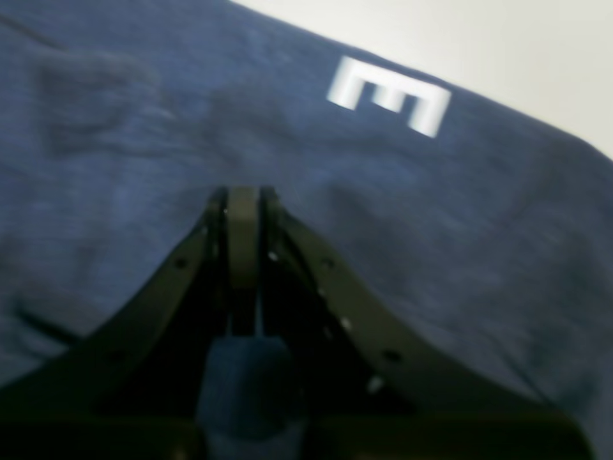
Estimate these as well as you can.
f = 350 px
How far is the surface at <249, 50> from me, looking through this camera? (Unit: cm)
13

Can you tell how far the surface at <400, 90> is from the camera? (Unit: cm)
13

Point to the cloth, then give the depth in cm.
<57, 160>, 13 cm

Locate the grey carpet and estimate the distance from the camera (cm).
grey carpet not found

